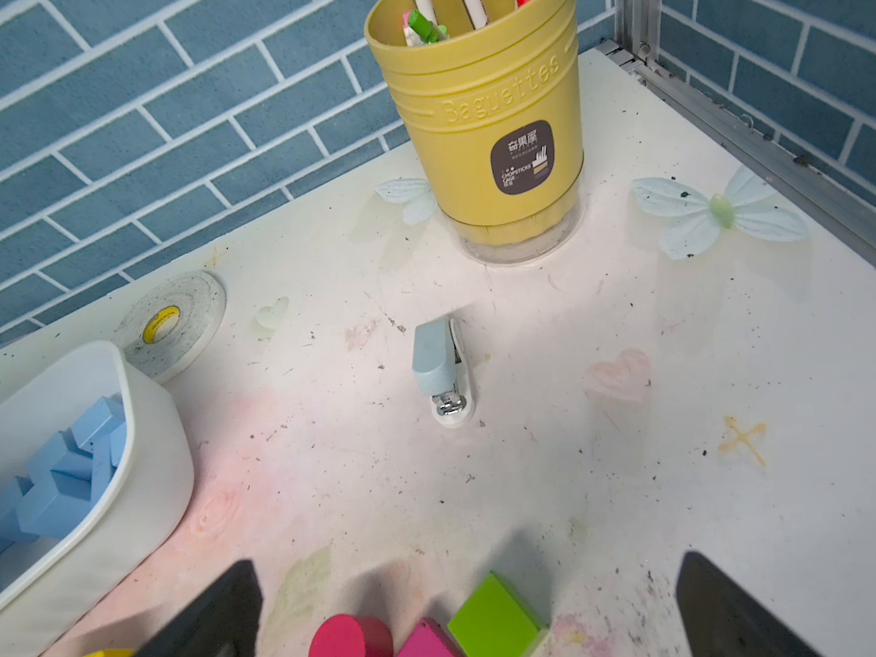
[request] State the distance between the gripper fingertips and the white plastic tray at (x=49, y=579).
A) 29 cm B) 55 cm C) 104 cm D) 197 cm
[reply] A) 29 cm
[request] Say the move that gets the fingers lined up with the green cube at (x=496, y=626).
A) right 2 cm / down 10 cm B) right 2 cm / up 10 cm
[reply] A) right 2 cm / down 10 cm
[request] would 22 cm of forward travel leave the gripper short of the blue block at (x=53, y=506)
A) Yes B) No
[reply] B) No
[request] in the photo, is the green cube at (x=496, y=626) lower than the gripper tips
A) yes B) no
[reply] A) yes
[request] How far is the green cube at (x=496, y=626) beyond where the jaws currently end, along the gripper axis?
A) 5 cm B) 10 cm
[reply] A) 5 cm
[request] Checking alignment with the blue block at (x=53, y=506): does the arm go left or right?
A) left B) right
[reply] A) left
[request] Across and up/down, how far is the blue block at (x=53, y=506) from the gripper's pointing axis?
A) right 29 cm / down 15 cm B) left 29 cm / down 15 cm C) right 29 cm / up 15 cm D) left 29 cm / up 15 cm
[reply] B) left 29 cm / down 15 cm
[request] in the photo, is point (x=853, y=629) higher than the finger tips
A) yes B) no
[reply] B) no
